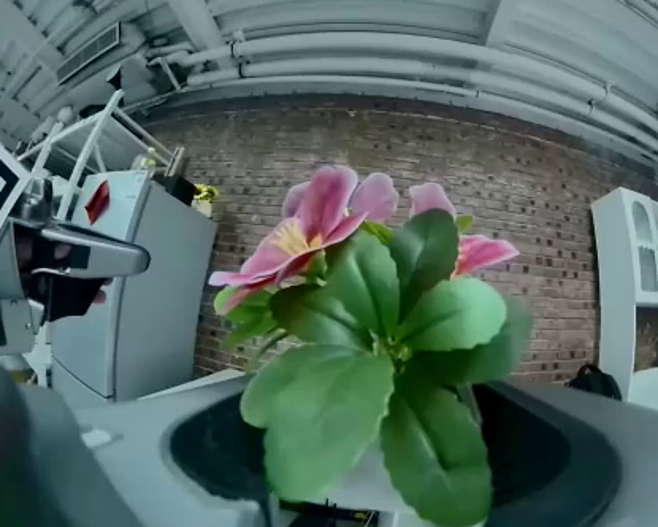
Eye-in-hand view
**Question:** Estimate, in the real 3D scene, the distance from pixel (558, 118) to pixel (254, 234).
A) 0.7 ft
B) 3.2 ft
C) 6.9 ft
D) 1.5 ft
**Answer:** C

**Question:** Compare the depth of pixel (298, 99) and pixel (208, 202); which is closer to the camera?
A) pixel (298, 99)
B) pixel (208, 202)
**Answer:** B

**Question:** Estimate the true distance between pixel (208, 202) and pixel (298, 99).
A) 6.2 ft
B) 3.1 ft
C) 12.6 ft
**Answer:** B

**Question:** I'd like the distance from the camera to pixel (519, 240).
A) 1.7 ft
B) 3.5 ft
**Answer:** B

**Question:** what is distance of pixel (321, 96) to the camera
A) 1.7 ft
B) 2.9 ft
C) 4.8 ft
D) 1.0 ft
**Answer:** C

